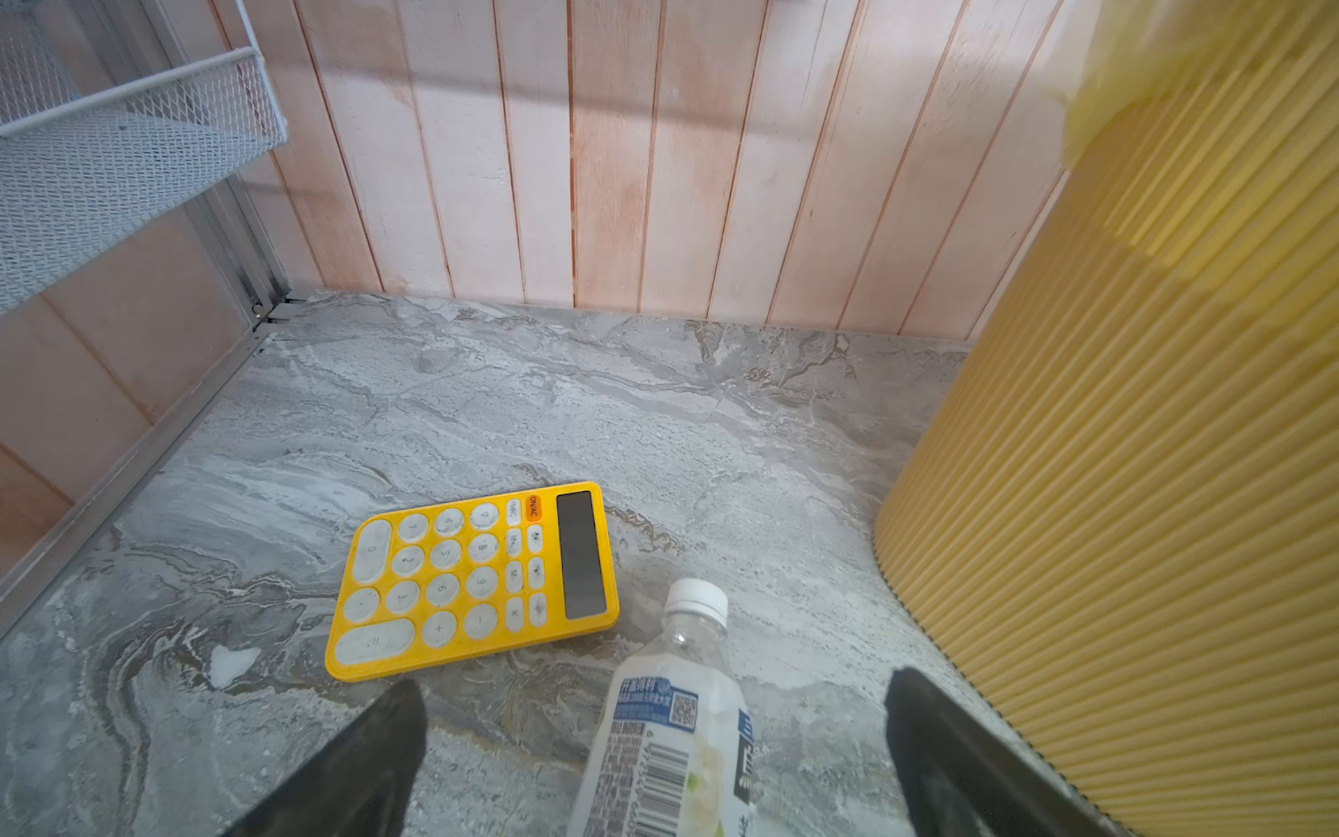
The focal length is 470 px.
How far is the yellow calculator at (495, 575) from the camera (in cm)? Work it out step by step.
Actual span ≈ 13.8 cm
Endpoints: (337, 602), (611, 556)
Span in pixels = √((611 - 337)² + (602 - 556)²) = 278 px
Distance from the camera = focal length · actual span / span in pixels = 470 · 13.8 / 278 = 23.3 cm
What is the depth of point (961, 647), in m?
0.242
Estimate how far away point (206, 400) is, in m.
0.326
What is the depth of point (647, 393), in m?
0.371
